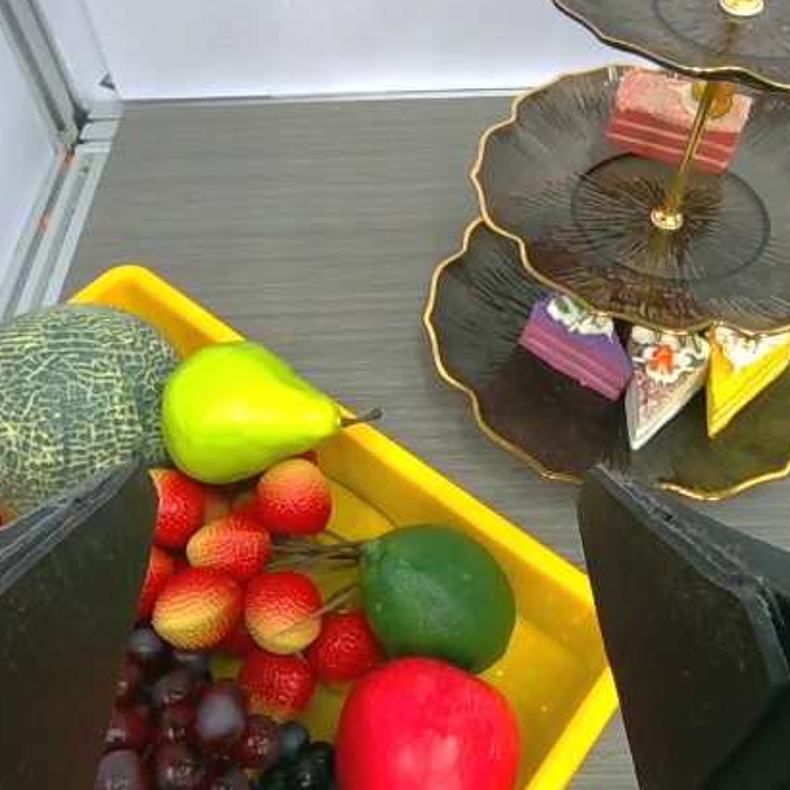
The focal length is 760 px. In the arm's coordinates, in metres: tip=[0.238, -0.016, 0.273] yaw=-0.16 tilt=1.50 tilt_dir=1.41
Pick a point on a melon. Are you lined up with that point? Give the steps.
Melon: at (54, 395)
Spot straight below the gripper: (399, 711)
Gap right in the picture ≈ -0.156 m
Gap up in the picture ≈ 0.132 m
Picture right, in the arm's axes = (cos(yaw), sin(yaw)) = (cos(-0.16), sin(-0.16)) = (0.987, -0.159)
Picture up, in the arm's axes = (-sin(yaw), cos(yaw)) = (0.159, 0.987)
Move = gap right * picture right + gap up * picture up = -0.156 * (0.987, -0.159) + 0.132 * (0.159, 0.987) = (-0.133, 0.155) m
Target = tip + move = (0.238, -0.016) + (-0.133, 0.155) = (0.105, 0.139) m
Distance to move = sqrt((-0.133)^2 + 0.155^2) = 0.204 m
Lined up (within 0.02 m)? 0.204 >= 0.02, so no
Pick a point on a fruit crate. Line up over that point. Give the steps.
Fruit crate: at (554, 679)
Spot straight below the gripper: (399, 711)
Gap right in the picture ≈ 0.075 m
Gap up in the picture ≈ 0.029 m
Picture right, in the arm's axes = (cos(yaw), sin(yaw)) = (cos(-0.16), sin(-0.16)) = (0.987, -0.159)
Picture up, in the arm's axes = (-sin(yaw), cos(yaw)) = (0.159, 0.987)
Move = gap right * picture right + gap up * picture up = 0.075 * (0.987, -0.159) + 0.029 * (0.159, 0.987) = (0.079, 0.017) m
Target = tip + move = (0.238, -0.016) + (0.079, 0.017) = (0.317, 0.001) m
Distance to move = sqrt(0.079^2 + 0.017^2) = 0.081 m
Lined up to begin with (within 0.02 m)? 0.081 >= 0.02, so no
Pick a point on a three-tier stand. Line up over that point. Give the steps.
Three-tier stand: at (767, 245)
Spot straight below the gripper: (399, 711)
Gap right in the picture ≈ 0.186 m
Gap up in the picture ≈ 0.200 m
Picture right, in the arm's axes = (cos(yaw), sin(yaw)) = (cos(-0.16), sin(-0.16)) = (0.987, -0.159)
Picture up, in the arm's axes = (-sin(yaw), cos(yaw)) = (0.159, 0.987)
Move = gap right * picture right + gap up * picture up = 0.186 * (0.987, -0.159) + 0.200 * (0.159, 0.987) = (0.215, 0.168) m
Target = tip + move = (0.238, -0.016) + (0.215, 0.168) = (0.453, 0.152) m
Distance to move = sqrt(0.215^2 + 0.168^2) = 0.273 m
Lined up to begin with (within 0.02 m)? 0.273 >= 0.02, so no
